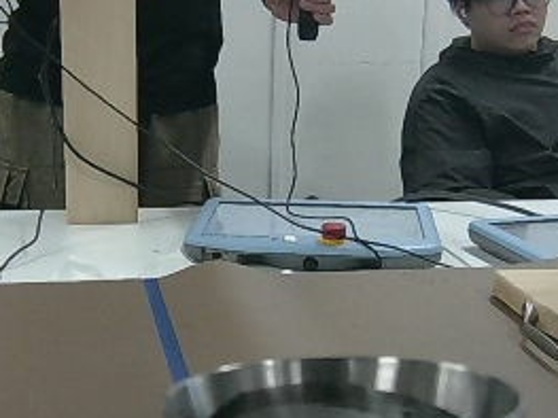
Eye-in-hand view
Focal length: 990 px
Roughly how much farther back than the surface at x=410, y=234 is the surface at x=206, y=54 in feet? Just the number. 1.7
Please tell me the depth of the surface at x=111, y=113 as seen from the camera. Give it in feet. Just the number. 4.2
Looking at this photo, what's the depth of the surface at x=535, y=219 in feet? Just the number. 4.1
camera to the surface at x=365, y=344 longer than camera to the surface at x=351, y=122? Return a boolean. False
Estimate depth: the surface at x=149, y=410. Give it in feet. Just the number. 1.6
